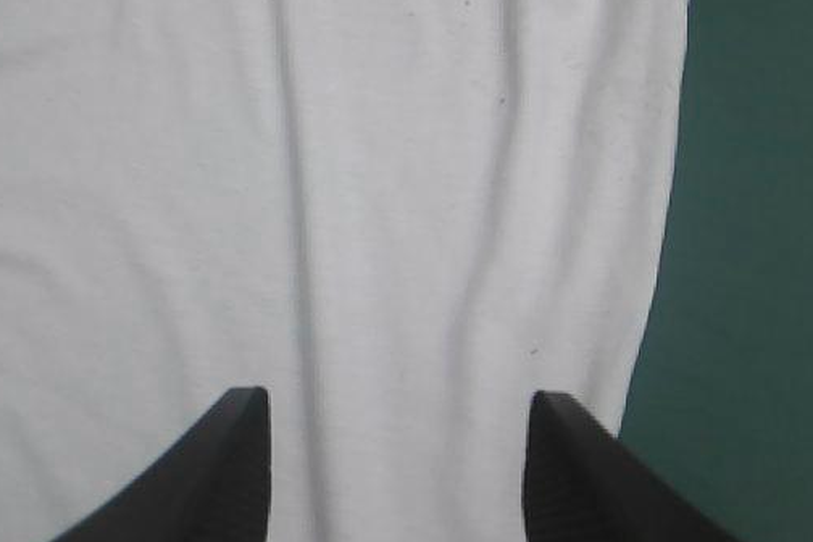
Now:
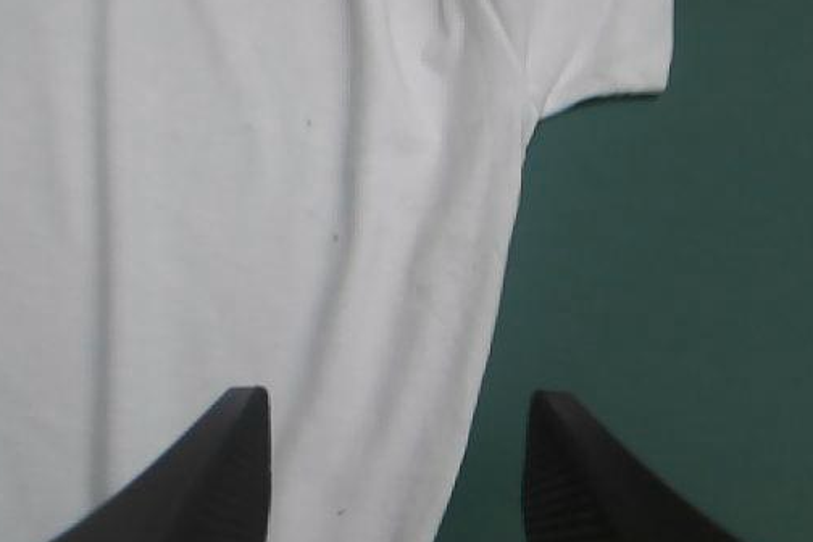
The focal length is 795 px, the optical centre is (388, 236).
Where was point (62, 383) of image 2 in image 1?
[263, 255]
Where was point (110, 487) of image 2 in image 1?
[313, 342]
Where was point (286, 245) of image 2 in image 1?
[455, 113]
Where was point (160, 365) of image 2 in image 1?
[348, 231]
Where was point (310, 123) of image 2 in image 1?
[467, 3]
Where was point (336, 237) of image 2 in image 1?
[502, 99]
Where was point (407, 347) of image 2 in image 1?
[584, 191]
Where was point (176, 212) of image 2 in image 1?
[350, 99]
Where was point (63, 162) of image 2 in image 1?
[249, 71]
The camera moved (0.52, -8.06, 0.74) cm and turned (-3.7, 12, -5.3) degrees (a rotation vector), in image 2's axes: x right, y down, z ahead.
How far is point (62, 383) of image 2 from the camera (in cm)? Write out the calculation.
Same point in image 1: (263, 255)
Lens distortion: small
Without the rotation = (263, 255) rotated by (3.7, -12, 5.3) degrees = (85, 183)
Parallax in y = 183 - 383 = -200 px
Pixels from centre = 183 - 236 = -53 px
Depth = (focal length · move down - pixels from centre · move ahead) / parallax = (795 · (-8.06) - (-53) · 0.74) / (-200) = (-6407.7 - (-39.22)) / (-200) = -6368.48 / (-200) = 31.8 cm
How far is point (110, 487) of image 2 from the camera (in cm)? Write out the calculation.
Same point in image 1: (313, 342)
Lens distortion: small
Without the rotation = (313, 342) rotated by (3.7, -12, 5.3) degrees = (133, 278)
Parallax in y = 278 - 487 = -209 px
Pixels from centre = 278 - 236 = 42 px
Depth = (focal length · move down - pixels from centre · move ahead) / parallax = (795 · (-8.06) - 42 · 0.74) / (-209) = (-6407.7 - 31.08) / (-209) = -6438.78 / (-209) = 30.8 cm
